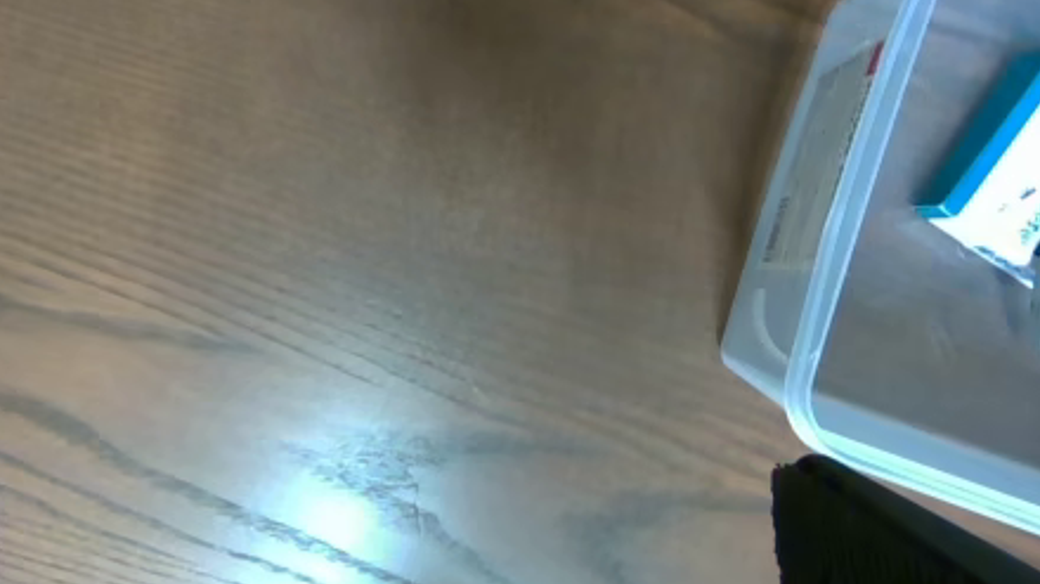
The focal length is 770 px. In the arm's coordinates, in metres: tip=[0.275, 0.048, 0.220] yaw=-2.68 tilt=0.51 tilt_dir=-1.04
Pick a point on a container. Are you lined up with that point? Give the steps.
Container: at (882, 329)
Spot straight below the gripper: (425, 330)
Gap right in the image: about 0.189 m
Gap up in the image: about 0.003 m
Image right, in the arm's axes = (cos(yaw), sin(yaw)) = (cos(-2.68), sin(-2.68)) = (-0.895, -0.445)
Image up, in the arm's axes = (-sin(yaw), cos(yaw)) = (0.445, -0.895)
Move = gap right * image right + gap up * image up = 0.189 * (-0.895, -0.445) + 0.003 * (0.445, -0.895) = (-0.168, -0.087) m
Goal = tip + move = (0.275, 0.048) + (-0.168, -0.087) = (0.107, -0.039) m
Length of the move = sqrt((-0.168)^2 + (-0.087)^2) = 0.189 m
Lined up (within 0.02 m)? 0.189 >= 0.02, so no
